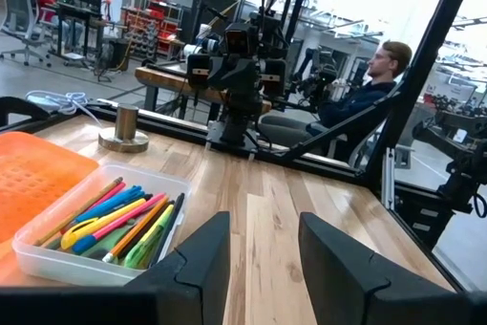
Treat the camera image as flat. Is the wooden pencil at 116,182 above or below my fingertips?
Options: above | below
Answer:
above
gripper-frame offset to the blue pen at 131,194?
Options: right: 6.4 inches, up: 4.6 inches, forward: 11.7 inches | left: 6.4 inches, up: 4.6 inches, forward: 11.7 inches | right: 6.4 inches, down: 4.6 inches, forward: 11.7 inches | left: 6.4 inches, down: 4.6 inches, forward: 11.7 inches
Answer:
left: 6.4 inches, down: 4.6 inches, forward: 11.7 inches
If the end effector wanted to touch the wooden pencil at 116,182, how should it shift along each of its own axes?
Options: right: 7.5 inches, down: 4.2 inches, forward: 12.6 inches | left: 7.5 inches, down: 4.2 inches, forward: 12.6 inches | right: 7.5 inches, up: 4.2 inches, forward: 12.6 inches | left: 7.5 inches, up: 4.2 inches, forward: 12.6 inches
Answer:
left: 7.5 inches, down: 4.2 inches, forward: 12.6 inches
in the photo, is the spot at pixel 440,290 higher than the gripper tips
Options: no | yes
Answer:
no
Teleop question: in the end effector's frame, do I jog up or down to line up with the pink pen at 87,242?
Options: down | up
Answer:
down
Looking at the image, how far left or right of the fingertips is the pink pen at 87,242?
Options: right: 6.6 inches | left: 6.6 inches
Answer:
left: 6.6 inches
